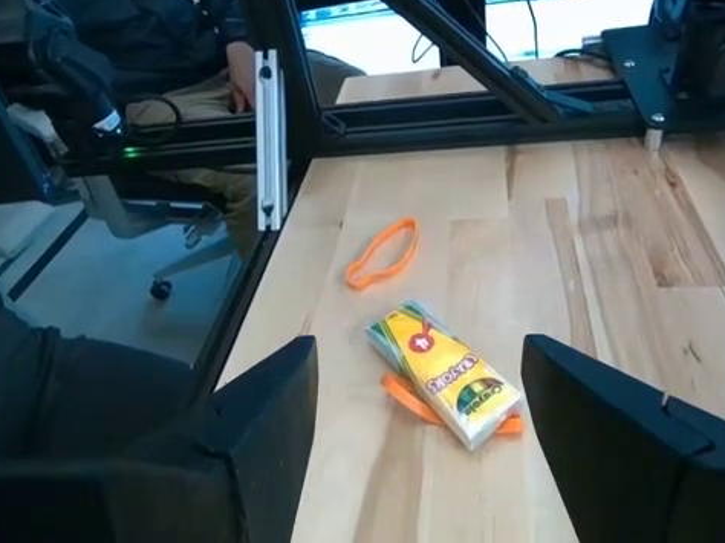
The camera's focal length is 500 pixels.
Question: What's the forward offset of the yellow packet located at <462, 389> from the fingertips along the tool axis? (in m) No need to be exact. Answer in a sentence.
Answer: The remaining forward travel before the fingers are even with the yellow packet located at <462, 389> is 0.13 m.

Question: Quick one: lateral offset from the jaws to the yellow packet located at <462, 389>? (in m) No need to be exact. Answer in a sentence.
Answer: Measured sideways from the fingers, the position of the yellow packet located at <462, 389> is 0.03 m right.

